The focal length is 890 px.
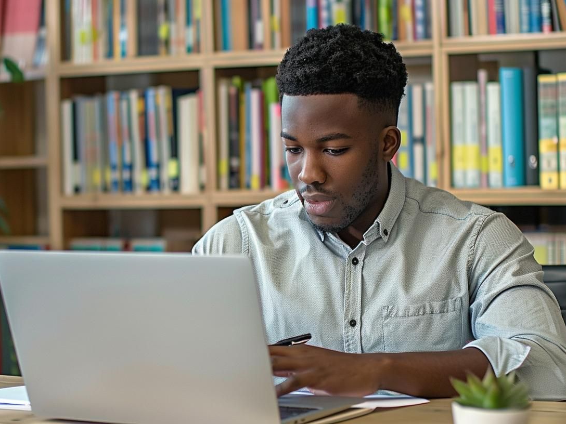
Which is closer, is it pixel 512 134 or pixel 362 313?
pixel 362 313

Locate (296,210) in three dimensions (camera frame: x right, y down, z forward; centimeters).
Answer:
(2, 0, 157)

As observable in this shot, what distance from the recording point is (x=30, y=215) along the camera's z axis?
3.25 meters

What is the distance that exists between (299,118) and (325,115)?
0.04m

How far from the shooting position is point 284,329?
58.2 inches

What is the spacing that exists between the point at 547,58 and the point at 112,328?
1.95 metres

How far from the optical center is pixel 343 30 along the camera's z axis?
1.50 meters

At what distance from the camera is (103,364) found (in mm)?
1028

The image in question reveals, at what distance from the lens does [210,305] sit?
0.95 meters

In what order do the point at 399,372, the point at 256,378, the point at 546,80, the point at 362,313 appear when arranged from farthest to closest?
1. the point at 546,80
2. the point at 362,313
3. the point at 399,372
4. the point at 256,378

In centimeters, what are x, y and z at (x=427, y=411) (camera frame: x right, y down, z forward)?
(18, 24, 110)

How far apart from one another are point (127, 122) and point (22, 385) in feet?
5.18

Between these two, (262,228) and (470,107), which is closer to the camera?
(262,228)

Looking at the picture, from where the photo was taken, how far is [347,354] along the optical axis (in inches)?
44.3

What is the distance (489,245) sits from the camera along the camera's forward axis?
4.80 feet

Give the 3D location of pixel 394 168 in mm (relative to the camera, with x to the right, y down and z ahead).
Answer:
(197, -78, 1586)

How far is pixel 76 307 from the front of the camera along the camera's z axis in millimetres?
1017

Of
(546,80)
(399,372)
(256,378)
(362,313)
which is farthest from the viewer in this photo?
(546,80)

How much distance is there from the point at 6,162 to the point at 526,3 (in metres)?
1.75

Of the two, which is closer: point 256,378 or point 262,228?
point 256,378

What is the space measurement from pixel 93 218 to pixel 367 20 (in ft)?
3.83

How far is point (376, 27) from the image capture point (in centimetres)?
260

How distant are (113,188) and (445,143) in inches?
41.8
